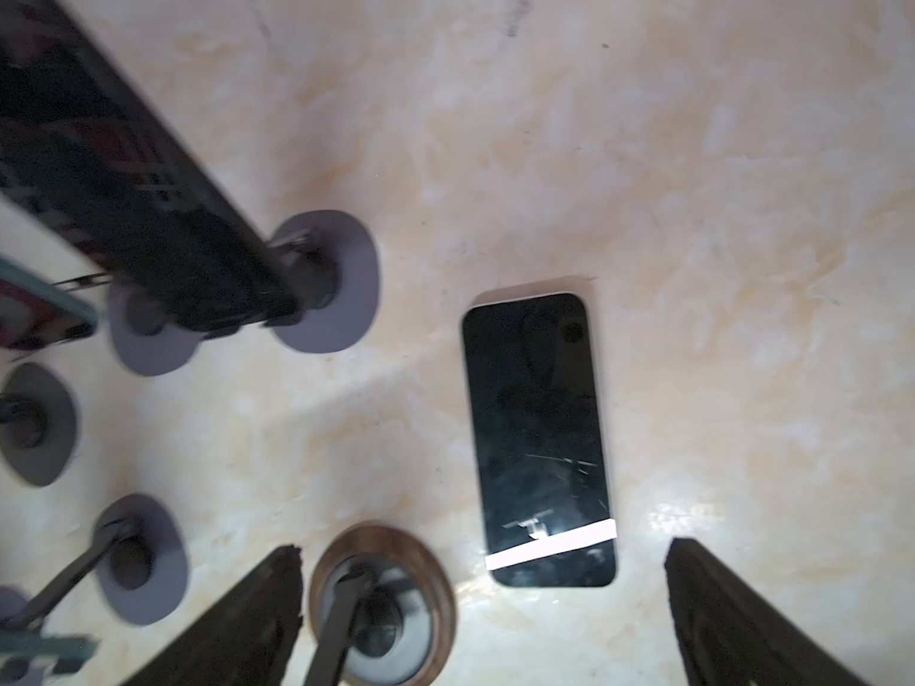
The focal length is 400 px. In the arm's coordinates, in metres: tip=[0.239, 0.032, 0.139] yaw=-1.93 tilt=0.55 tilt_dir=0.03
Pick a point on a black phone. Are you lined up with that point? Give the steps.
Black phone: at (537, 439)
Going straight down, the gripper lands at: (534, 457)
Error right in the picture: about 0.002 m
Error up in the picture: about 0.010 m
Picture right, in the arm's axes = (cos(yaw), sin(yaw)) = (cos(-1.93), sin(-1.93)) = (-0.352, -0.936)
Picture up, in the arm's axes = (-sin(yaw), cos(yaw)) = (0.936, -0.352)
Move = error right * picture right + error up * picture up = 0.002 * (-0.352, -0.936) + 0.010 * (0.936, -0.352) = (0.009, -0.005) m
Goal = tip + move = (0.239, 0.032) + (0.009, -0.005) = (0.248, 0.027) m
Distance to move = sqrt(0.009^2 + (-0.005)^2) = 0.010 m
Lined up (within 0.02 m)? 0.010 < 0.02, so yes
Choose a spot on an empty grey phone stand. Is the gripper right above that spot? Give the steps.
Empty grey phone stand: at (384, 611)
Going straight down, the gripper lands at: (534, 457)
Error right in the picture: about -0.084 m
Error up in the picture: about -0.083 m
Picture right, in the arm's axes = (cos(yaw), sin(yaw)) = (cos(-1.93), sin(-1.93)) = (-0.352, -0.936)
Picture up, in the arm's axes = (-sin(yaw), cos(yaw)) = (0.936, -0.352)
Move = error right * picture right + error up * picture up = -0.084 * (-0.352, -0.936) + (-0.083) * (0.936, -0.352) = (-0.048, 0.108) m
Goal = tip + move = (0.239, 0.032) + (-0.048, 0.108) = (0.191, 0.140) m
Distance to move = sqrt((-0.048)^2 + 0.108^2) = 0.118 m
Lined up (within 0.02 m)? 0.118 >= 0.02, so no
